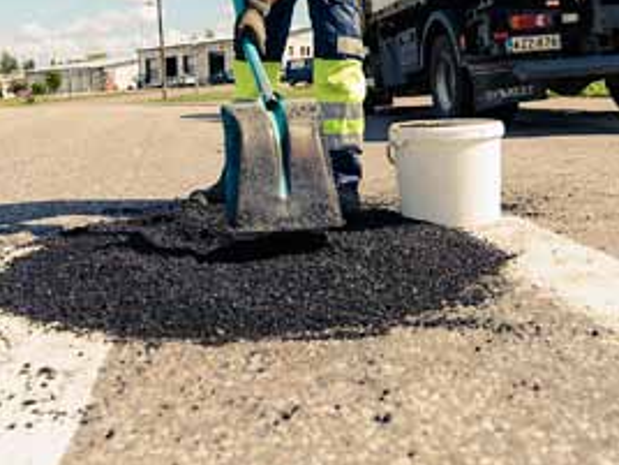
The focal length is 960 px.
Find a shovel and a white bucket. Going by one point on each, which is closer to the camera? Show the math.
Shovel: pixel (273, 149), depth: about 251.6 cm
White bucket: pixel (449, 170), depth: about 279.2 cm
Comparison: 251.6 < 279.2
Closer: shovel
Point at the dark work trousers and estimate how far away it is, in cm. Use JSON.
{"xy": [324, 28], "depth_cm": 312.5}
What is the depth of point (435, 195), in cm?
282.2
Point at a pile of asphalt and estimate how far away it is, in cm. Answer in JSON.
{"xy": [245, 278], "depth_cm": 219.4}
